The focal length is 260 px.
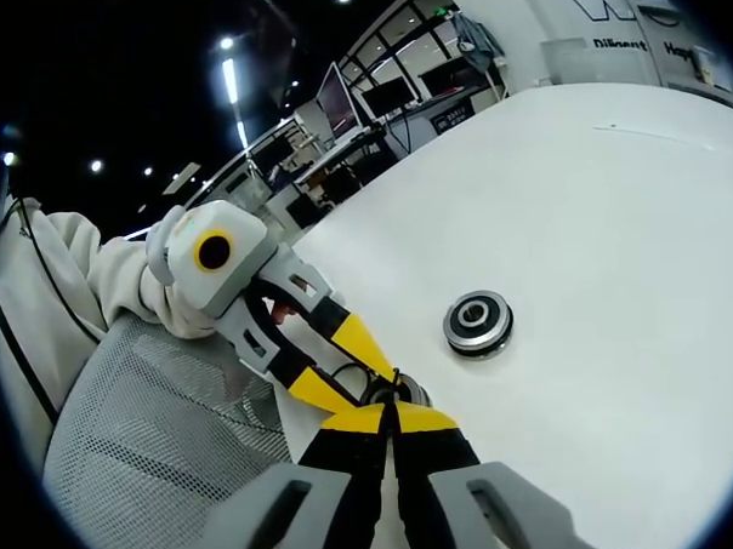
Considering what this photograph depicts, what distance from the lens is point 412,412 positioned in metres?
0.095

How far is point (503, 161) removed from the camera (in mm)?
308

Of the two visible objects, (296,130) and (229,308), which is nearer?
(229,308)

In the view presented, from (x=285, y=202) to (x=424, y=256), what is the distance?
407.3 cm

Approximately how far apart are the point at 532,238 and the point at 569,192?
0.082 meters

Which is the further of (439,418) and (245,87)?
(245,87)

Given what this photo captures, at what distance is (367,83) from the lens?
4007 millimetres

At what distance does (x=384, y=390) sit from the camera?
5.35 inches

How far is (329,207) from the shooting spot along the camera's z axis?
13.432 feet

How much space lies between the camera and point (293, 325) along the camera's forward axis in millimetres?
302

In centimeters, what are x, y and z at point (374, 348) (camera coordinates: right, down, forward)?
(0.4, 4.1, 14.0)

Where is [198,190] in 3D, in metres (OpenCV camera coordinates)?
(-3.747, -1.878, 4.621)

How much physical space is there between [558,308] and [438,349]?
8.4 cm

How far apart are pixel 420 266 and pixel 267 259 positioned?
13.7 cm

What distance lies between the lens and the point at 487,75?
1700mm

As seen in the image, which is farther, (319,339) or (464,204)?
(464,204)

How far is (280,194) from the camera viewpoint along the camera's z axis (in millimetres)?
3839

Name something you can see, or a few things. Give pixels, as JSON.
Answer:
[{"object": "thin black rubber ring", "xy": [352, 376]}]
